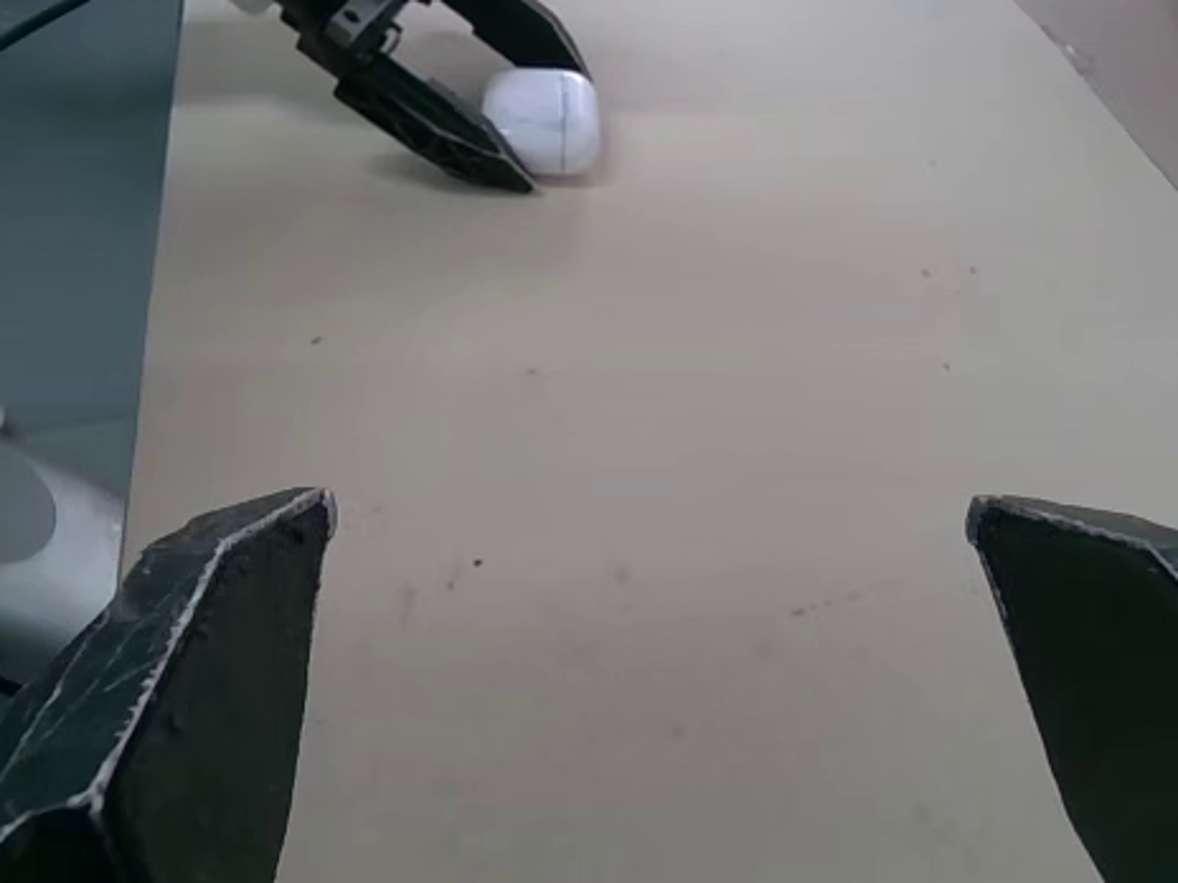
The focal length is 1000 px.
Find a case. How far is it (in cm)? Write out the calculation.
Pixel: (542, 120)
Opposite edges: (491, 124), (600, 124)
Apparent size = 600 − 491 = 109 px
True size ≈ 3.9 cm
Depth = focal length × true size ÷ apparent size = 1000 × 3.9 ÷ 109 = 35.8 cm
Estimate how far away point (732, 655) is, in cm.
24.6
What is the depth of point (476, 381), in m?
0.293
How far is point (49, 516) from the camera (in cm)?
40.6
